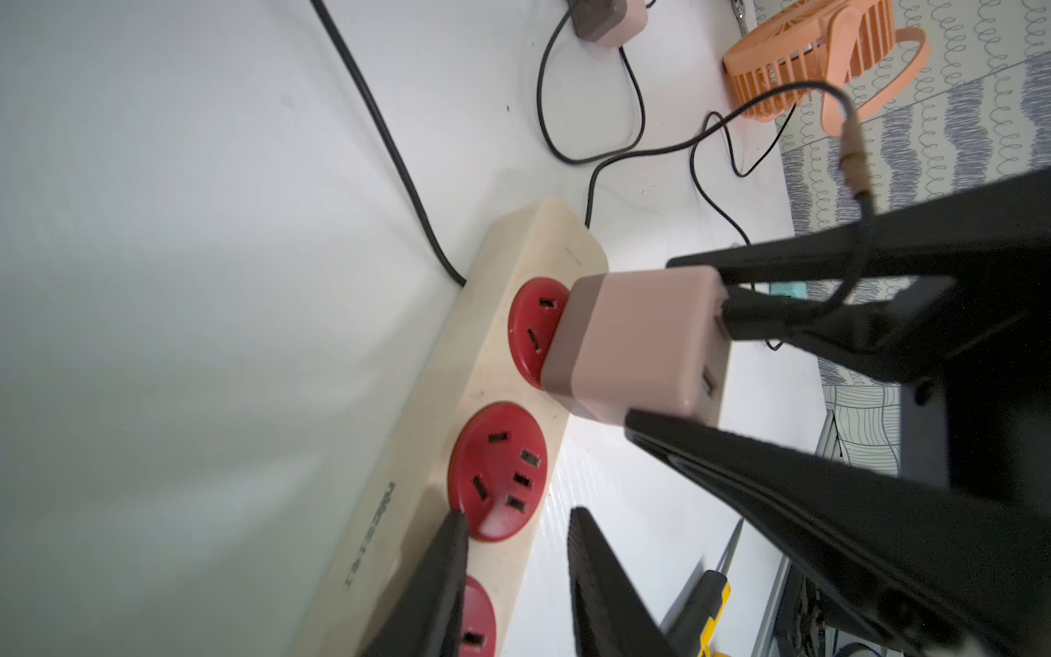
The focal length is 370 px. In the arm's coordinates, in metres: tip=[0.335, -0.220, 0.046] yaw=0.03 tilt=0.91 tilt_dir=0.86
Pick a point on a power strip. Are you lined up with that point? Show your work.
Power strip: at (538, 242)
Where the gripper would land if lowered vertically: (500, 519)
Gap right in the image ≈ 0.017 m
Gap up in the image ≈ 0.080 m
Image right, in the arm's axes = (cos(yaw), sin(yaw)) = (cos(0.03), sin(0.03)) = (1.000, 0.030)
Image up, in the arm's axes = (-sin(yaw), cos(yaw)) = (-0.030, 1.000)
Move = gap right * image right + gap up * image up = 0.017 * (1.000, 0.030) + 0.080 * (-0.030, 1.000) = (0.015, 0.081) m
Goal = tip + move = (0.335, -0.220) + (0.015, 0.081) = (0.350, -0.139) m
Distance to move = sqrt(0.015^2 + 0.081^2) = 0.082 m
Lined up (within 0.02 m)? 0.082 >= 0.02, so no
